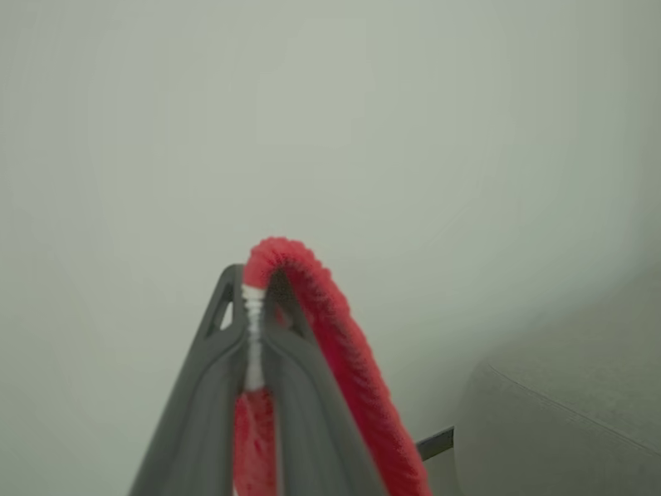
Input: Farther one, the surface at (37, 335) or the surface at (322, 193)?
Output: The surface at (322, 193) is farther.
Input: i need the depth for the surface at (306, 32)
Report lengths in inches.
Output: Somewhere near 23.9in.
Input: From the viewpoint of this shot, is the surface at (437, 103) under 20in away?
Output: No.
